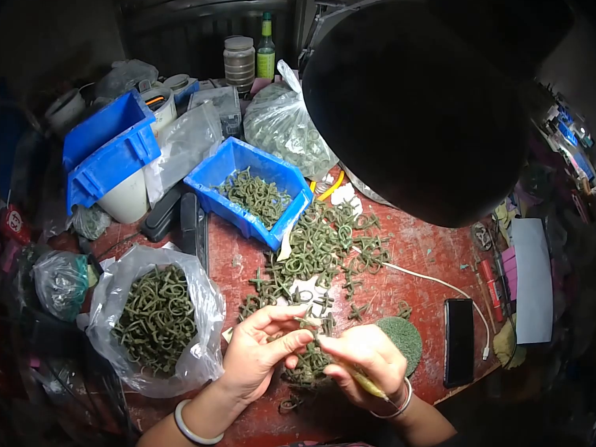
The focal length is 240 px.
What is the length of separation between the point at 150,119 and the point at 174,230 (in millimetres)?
202

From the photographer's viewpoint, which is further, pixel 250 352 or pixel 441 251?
pixel 441 251

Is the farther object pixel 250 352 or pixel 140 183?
pixel 140 183

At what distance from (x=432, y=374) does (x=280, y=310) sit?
0.994ft

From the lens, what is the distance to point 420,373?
30.9 cm

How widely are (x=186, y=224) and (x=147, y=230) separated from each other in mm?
93

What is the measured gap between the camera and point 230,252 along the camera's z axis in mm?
381

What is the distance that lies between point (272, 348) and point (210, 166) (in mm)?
300

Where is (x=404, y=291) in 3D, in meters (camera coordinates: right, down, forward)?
(0.184, 0.115, 0.380)

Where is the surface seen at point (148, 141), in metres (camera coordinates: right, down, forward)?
(-0.201, -0.115, 0.271)

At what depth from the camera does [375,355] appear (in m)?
0.190

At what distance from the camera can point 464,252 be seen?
17.10 inches

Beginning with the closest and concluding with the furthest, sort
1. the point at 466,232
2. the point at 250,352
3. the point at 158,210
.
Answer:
the point at 250,352 < the point at 158,210 < the point at 466,232

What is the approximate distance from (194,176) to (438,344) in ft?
1.649

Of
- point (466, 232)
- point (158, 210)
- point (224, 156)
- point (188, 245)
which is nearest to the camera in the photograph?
point (188, 245)

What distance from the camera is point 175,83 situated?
1.693 ft

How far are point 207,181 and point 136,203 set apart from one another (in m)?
0.139

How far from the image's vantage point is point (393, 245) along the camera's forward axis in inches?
16.53

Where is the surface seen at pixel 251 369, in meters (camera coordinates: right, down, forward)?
(-0.047, 0.148, 0.212)

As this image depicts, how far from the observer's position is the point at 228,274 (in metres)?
0.361

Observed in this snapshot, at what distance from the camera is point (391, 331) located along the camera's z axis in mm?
323

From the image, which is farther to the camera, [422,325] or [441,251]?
[441,251]

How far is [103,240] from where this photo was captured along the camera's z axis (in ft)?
1.155
